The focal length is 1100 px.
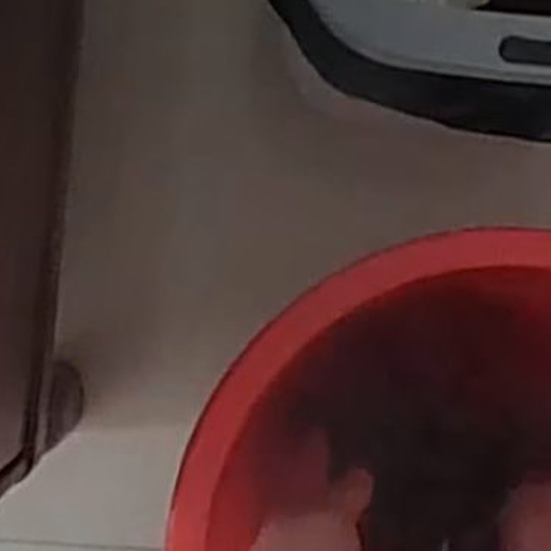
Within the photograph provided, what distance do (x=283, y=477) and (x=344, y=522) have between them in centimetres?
7.3

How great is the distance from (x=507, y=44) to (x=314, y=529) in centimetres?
22.0

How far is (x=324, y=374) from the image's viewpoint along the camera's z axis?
586mm

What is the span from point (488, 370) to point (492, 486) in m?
0.067

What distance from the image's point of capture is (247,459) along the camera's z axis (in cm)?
54.5

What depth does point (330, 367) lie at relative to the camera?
23.17 inches

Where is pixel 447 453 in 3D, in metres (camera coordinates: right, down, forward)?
(0.097, 0.101, 0.618)

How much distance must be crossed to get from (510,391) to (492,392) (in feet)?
0.036

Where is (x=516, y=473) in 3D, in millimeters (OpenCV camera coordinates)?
(139, 114, 623)

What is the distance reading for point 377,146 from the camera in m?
0.882

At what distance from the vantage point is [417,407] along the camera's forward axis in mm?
613

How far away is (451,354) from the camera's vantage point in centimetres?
61.2

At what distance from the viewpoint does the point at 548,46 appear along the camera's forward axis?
44.8cm

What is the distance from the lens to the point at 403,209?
90.3cm

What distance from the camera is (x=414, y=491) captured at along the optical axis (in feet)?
2.017

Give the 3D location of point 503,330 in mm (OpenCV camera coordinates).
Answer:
(128, 31, 613)
